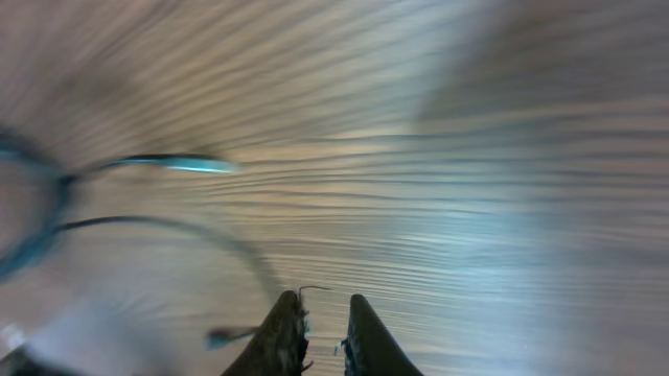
In camera coordinates, pixel (195, 88) has a depth of 20.4 centimeters.
By my estimate, pixel (477, 170) is 16.3 centimeters from the camera.
From where the picture was taken, pixel (555, 215) is about 16.0 centimeters away.
The image puts pixel (86, 83) at a depth of 23.9 centimeters.
In terms of distance to the camera, between pixel (127, 278) and pixel (306, 227) the larger belongs to pixel (127, 278).
Along the camera's viewing axis, pixel (515, 126) is 14.7 centimeters out.
